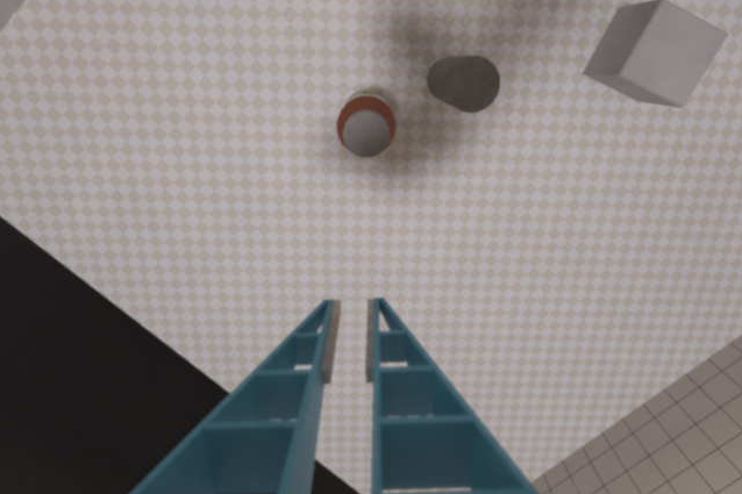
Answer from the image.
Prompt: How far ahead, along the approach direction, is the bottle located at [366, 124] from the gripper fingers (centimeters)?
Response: 15.2 cm.

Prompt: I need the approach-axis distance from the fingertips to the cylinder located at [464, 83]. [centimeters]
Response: 17.7 cm.

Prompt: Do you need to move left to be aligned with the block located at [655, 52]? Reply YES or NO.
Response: NO.

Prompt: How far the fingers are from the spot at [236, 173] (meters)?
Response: 0.290 m.

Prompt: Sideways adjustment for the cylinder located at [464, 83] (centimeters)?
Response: 6.7 cm to the right.

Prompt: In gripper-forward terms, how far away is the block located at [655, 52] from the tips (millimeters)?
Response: 210 mm.

